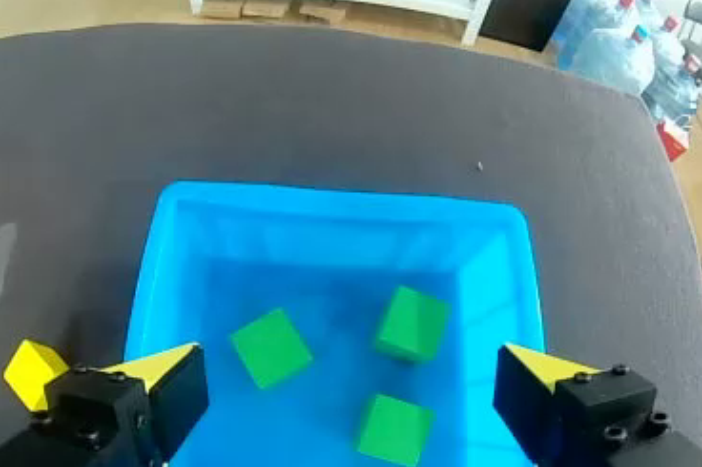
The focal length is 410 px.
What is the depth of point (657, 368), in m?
0.220
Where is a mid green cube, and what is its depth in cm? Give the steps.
Pixel: (414, 319)
Endpoints: (402, 357), (423, 293)
Size in pixels = √((423 - 402)² + (357 - 293)²) = 67 px
True size ≈ 3.3 cm
Depth = focal length × true size / size in pixels = 410 × 3.3 / 67 = 20.2 cm
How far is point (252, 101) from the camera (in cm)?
28.4
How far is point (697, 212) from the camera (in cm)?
116.3
